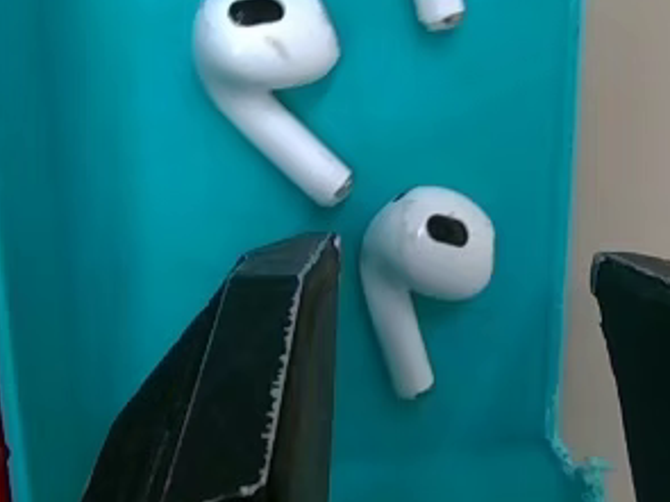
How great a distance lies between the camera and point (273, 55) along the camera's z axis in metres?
0.11

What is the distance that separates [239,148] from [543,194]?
0.04m

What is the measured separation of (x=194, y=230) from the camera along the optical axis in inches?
4.88

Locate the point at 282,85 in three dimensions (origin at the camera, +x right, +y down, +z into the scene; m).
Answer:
(-0.006, -0.021, 0.115)

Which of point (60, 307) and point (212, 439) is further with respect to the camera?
point (60, 307)

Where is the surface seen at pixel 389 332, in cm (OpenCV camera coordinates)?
(0.8, 1.1, 12.6)

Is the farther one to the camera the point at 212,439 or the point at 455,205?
the point at 455,205

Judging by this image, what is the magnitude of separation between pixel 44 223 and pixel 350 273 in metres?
0.04

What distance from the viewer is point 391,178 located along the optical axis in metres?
0.12

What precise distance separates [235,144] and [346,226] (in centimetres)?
1.9

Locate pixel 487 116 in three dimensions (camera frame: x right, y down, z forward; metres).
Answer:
(0.021, -0.019, 0.123)

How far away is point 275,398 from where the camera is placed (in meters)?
0.07

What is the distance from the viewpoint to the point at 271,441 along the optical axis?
6.5 centimetres

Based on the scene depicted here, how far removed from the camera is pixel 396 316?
12.5 centimetres

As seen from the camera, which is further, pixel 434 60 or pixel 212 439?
pixel 434 60

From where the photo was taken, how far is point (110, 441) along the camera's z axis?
0.228 feet

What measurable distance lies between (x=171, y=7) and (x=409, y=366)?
0.06m

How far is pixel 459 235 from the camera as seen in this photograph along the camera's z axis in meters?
0.12

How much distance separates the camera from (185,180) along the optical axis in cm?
12.2
